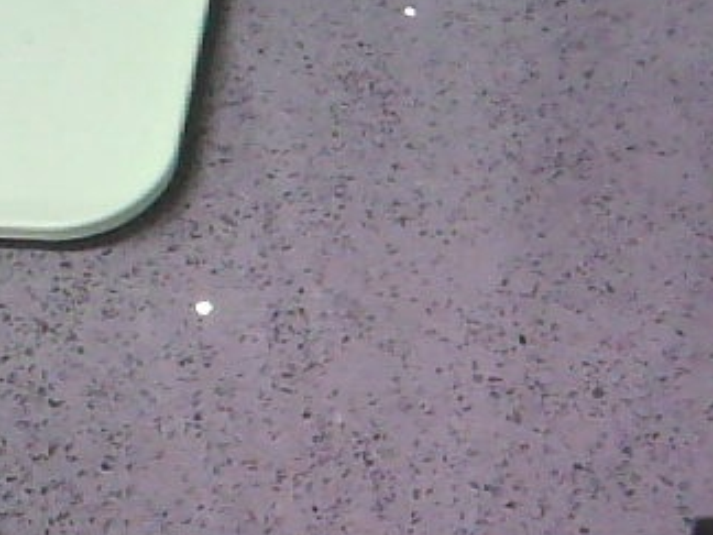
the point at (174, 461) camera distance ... 291 mm
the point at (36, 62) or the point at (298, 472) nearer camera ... the point at (298, 472)
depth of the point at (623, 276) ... 324 mm
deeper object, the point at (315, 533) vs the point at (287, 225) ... the point at (287, 225)
